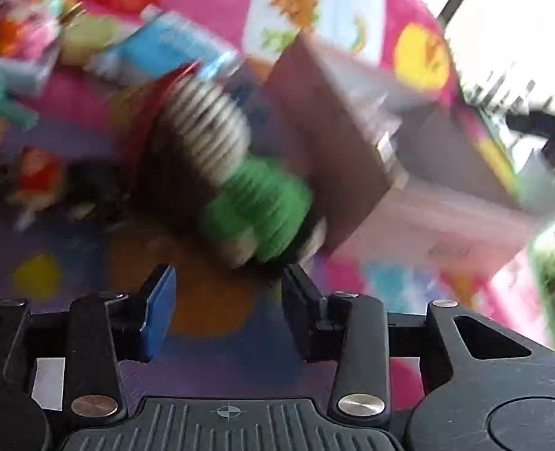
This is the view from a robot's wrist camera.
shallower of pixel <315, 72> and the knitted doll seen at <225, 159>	the knitted doll seen at <225, 159>
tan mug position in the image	no tan mug in view
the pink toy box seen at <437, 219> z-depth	284 millimetres
